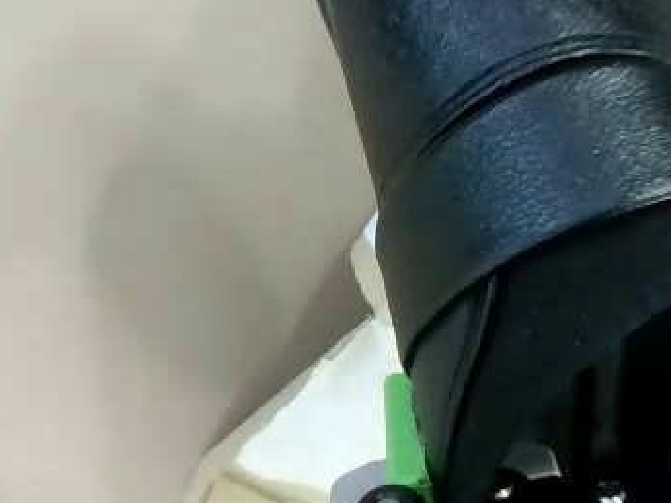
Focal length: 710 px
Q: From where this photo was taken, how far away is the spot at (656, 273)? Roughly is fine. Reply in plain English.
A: The photo places the spot at (656, 273) at a depth of 9 centimeters.
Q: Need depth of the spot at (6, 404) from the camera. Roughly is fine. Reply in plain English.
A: Seen from the camera, the spot at (6, 404) lies at a depth of 44 centimeters.
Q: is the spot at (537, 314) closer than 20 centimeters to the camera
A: Yes.
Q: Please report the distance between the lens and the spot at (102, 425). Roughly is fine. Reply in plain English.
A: The distance between the camera and the spot at (102, 425) comes out to 45 centimeters.
